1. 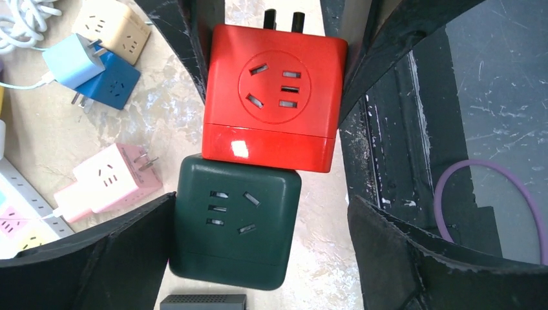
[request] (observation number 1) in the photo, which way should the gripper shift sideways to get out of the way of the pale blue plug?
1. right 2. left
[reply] 1
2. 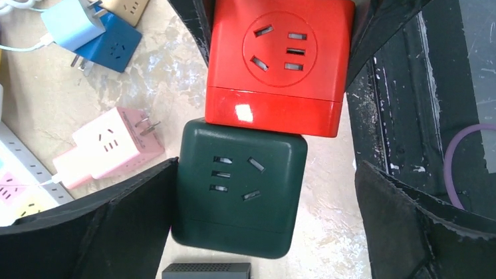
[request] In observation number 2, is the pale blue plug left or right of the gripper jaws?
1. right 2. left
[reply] 2
